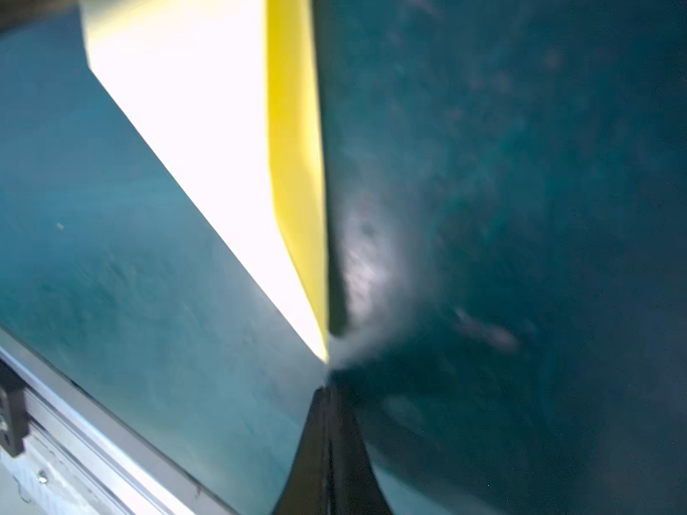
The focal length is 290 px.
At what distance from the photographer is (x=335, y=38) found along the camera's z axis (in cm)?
7.3

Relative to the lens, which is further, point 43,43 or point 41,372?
point 41,372

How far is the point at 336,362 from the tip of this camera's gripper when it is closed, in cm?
1.4

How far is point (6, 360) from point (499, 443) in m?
0.318

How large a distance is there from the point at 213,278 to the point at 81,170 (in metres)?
0.083

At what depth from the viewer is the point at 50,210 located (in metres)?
0.137

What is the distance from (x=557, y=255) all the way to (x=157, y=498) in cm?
21.5

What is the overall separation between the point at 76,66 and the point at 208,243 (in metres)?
0.090

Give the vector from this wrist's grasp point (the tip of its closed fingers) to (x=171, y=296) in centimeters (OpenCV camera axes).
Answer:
(-6.7, -2.9, 2.4)

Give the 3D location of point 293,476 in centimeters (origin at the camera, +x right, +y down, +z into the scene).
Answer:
(-1.1, 4.5, 6.5)

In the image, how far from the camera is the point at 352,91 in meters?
0.075

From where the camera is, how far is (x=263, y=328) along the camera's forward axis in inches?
4.22

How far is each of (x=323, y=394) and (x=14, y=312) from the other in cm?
23.3

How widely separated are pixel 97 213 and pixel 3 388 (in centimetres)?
18.2

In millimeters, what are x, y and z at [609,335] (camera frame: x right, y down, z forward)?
(61, 16, 72)

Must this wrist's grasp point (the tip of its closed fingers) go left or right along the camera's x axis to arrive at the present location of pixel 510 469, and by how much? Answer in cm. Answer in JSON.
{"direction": "right", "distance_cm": 5.4}

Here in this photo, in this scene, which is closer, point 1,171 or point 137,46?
point 137,46

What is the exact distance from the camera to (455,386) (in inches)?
3.43

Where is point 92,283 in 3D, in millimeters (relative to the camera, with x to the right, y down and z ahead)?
(-130, 13, 140)

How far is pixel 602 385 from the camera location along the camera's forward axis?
0.075 meters

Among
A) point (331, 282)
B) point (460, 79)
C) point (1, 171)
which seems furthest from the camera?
point (1, 171)

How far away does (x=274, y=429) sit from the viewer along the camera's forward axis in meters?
0.119

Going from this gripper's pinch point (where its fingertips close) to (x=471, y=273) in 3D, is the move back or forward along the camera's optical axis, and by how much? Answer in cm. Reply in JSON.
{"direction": "back", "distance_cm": 1.9}

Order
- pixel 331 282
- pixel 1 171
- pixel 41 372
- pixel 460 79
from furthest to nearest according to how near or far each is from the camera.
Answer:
1. pixel 41 372
2. pixel 1 171
3. pixel 331 282
4. pixel 460 79

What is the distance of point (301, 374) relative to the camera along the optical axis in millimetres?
106

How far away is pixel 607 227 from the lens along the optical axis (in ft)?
0.218
